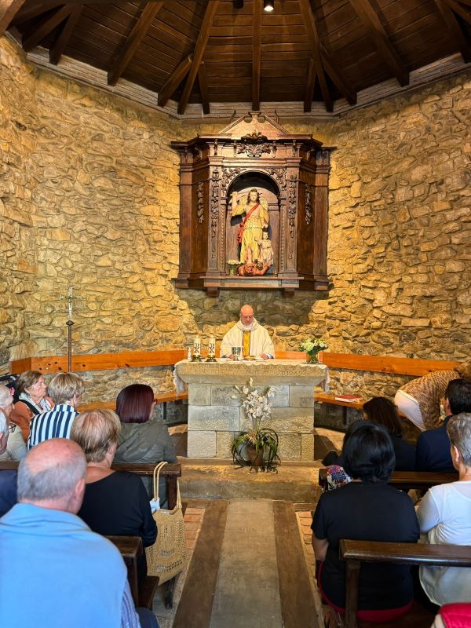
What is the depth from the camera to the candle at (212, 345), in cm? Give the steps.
Edge pixels: (211, 336), (211, 357)
Actual size across the view ≈ 26.0 cm
Size in pixels = 357 − 336 = 21 px
Focal length ≈ 450 px
Depth = focal length × actual size ÷ size in pixels = 450 × 26.0 ÷ 21 = 557.1 cm
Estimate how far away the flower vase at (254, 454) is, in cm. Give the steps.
Edge pixels: (254, 445), (254, 468)
Actual size across the view ≈ 25.3 cm
Size in pixels = 468 − 445 = 23 px
Depth = focal length × actual size ÷ size in pixels = 450 × 25.3 ÷ 23 = 495.0 cm
